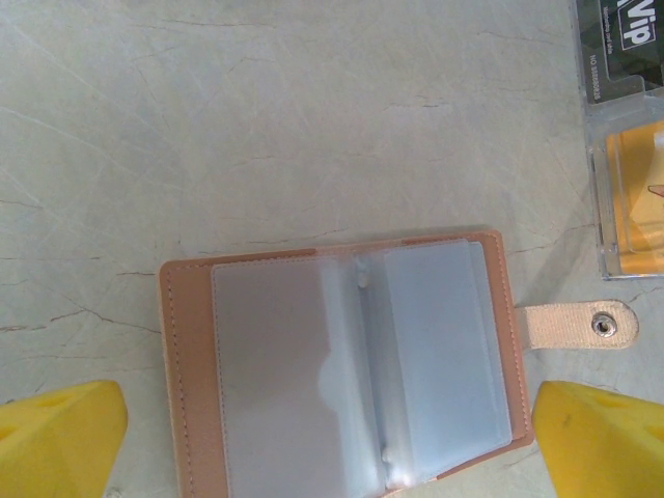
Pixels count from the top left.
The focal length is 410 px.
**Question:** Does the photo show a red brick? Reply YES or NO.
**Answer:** NO

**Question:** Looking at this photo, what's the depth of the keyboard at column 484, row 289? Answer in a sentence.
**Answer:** This image doesn't seem to have a keyboard in it.

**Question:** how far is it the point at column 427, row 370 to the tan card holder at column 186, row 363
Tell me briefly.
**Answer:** Around 10.4 centimeters, point to point.

